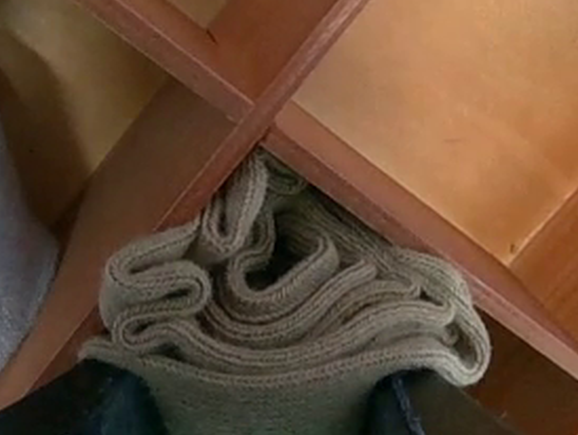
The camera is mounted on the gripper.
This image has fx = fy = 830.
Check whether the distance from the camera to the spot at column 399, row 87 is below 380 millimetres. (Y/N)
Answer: Y
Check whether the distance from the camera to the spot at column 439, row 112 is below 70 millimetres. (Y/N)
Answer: N
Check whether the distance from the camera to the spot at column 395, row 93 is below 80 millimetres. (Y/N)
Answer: N
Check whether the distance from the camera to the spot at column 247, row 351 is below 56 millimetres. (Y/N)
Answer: N
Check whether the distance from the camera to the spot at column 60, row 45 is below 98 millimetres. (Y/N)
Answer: N
